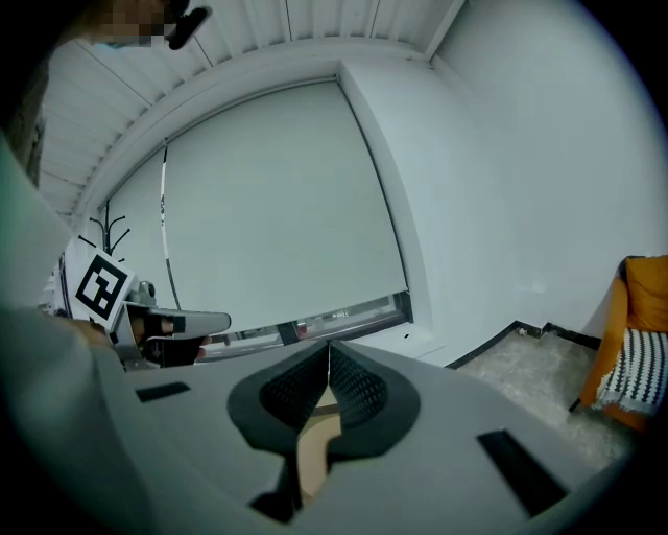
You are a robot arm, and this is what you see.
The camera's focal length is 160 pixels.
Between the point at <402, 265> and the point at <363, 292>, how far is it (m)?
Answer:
0.313 m
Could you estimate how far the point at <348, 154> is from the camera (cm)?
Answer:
96.2 cm
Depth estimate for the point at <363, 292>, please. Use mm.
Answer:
995 mm
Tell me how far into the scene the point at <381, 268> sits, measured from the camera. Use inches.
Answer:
39.2 in
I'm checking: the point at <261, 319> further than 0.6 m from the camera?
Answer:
Yes
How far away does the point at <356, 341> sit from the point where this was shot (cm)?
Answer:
107.2 cm
